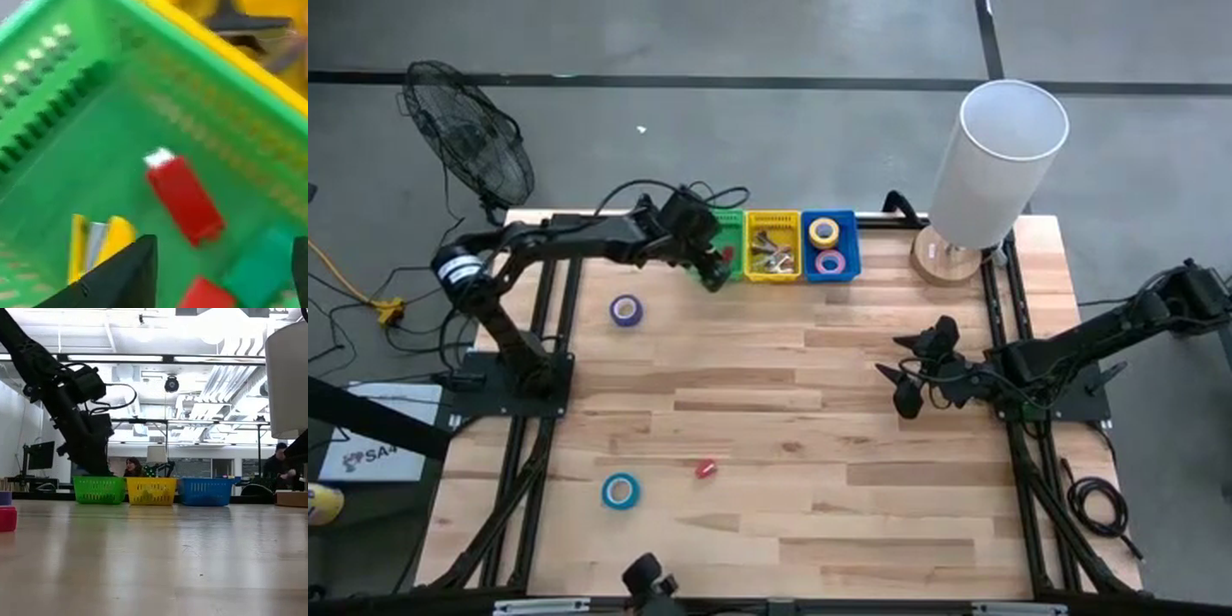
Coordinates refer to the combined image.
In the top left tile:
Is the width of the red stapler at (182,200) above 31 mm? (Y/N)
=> N
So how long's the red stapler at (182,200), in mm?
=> Approx. 46 mm
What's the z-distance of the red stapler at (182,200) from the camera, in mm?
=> Approx. 156 mm
